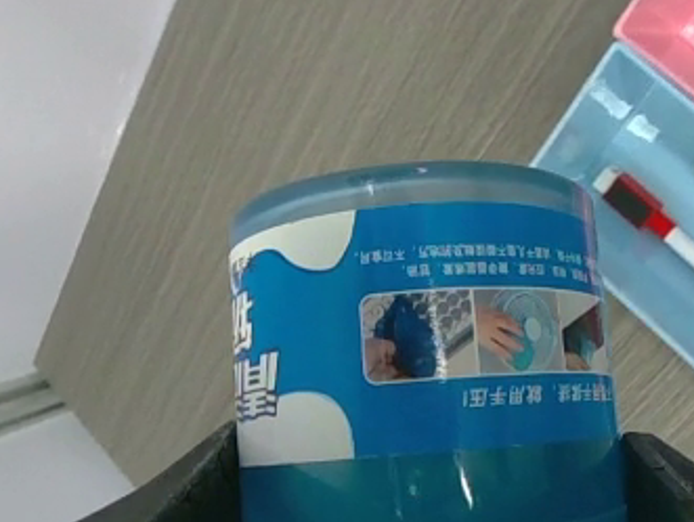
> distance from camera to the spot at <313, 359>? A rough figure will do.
114mm.
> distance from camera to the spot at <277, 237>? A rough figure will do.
123mm.
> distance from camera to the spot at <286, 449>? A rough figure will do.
114mm.
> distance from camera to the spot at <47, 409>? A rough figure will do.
686mm.
